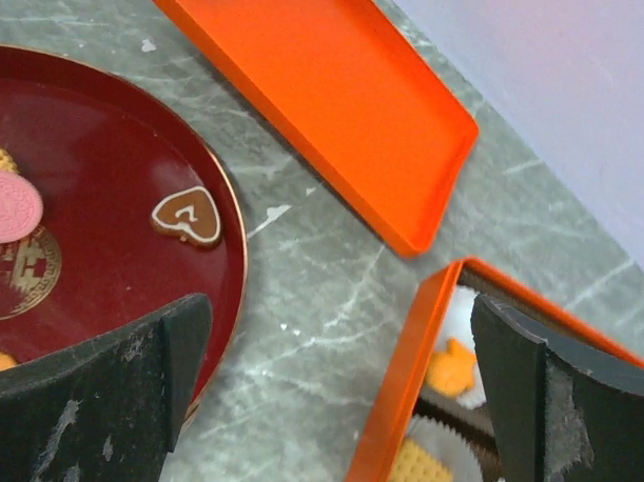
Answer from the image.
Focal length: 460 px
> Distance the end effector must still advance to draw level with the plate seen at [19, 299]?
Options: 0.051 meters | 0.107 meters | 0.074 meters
0.074 meters
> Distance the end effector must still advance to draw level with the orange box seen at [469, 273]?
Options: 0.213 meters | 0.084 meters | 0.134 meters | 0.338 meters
0.134 meters
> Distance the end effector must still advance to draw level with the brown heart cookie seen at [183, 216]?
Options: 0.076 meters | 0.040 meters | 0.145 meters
0.145 meters
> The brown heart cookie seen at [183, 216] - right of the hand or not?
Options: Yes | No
No
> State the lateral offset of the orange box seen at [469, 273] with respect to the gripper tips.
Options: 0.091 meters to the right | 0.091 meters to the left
0.091 meters to the right
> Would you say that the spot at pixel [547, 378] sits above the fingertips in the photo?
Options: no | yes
no
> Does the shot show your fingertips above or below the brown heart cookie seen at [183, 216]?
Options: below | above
below
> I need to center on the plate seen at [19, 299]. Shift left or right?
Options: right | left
left
